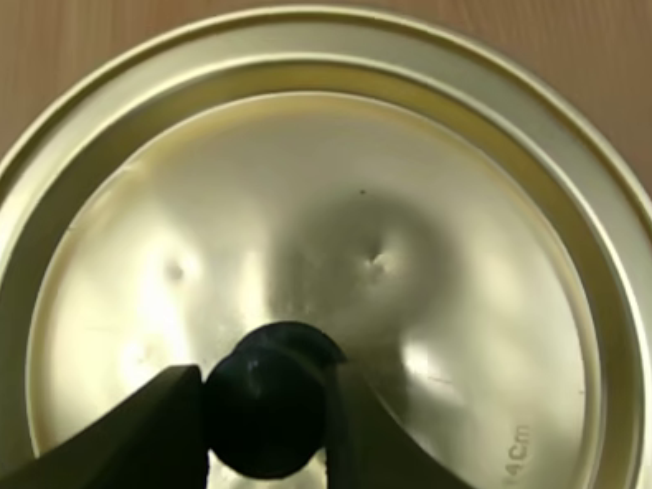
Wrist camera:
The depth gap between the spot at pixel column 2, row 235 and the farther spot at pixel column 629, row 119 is 8.5 centimetres.
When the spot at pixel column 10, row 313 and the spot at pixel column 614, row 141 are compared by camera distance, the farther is the spot at pixel column 614, row 141.
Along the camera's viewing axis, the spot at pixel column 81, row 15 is 30.8 centimetres out.
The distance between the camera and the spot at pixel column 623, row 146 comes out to 27.1 centimetres.
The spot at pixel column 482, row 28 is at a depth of 28.8 centimetres.
